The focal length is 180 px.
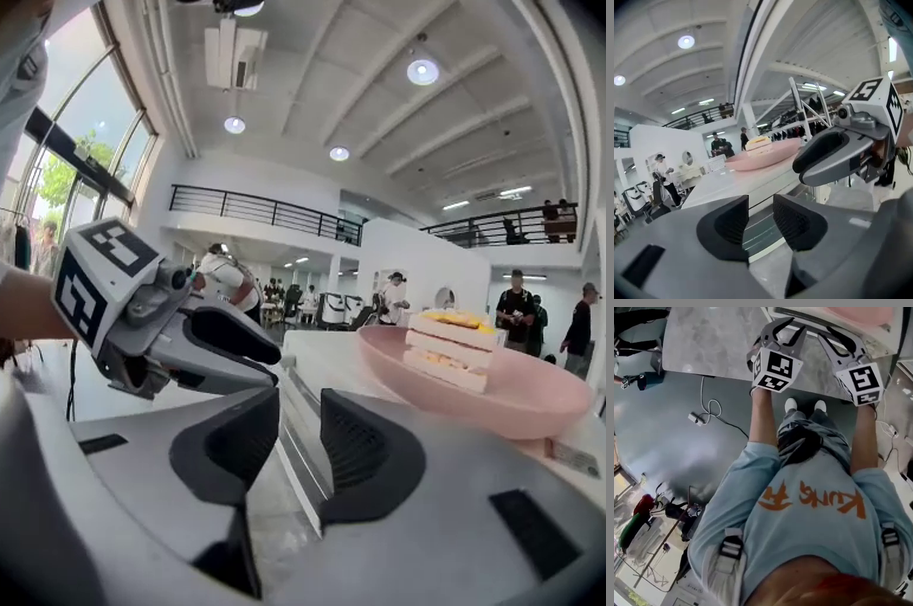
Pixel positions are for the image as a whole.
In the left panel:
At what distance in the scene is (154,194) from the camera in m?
3.021

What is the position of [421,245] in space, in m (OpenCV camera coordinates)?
(2.568, -1.231, 3.339)

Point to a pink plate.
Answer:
[482,397]

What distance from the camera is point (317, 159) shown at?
4.534 meters

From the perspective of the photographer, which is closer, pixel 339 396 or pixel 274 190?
pixel 339 396

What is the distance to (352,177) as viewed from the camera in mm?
4874

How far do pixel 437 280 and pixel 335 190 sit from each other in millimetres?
3979

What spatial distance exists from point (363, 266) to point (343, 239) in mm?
1177

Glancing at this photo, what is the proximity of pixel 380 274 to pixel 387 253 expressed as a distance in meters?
0.540

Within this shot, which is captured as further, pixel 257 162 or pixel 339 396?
pixel 257 162

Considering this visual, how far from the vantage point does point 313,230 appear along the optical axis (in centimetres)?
499.3

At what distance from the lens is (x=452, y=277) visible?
8.957 feet

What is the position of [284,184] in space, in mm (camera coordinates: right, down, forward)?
(-526, -3418, 4546)

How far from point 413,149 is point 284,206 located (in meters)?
4.190

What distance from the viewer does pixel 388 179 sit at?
5.100m

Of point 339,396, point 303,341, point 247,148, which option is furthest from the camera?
point 247,148

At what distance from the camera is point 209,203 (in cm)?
405.6

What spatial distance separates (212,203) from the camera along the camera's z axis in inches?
160.38
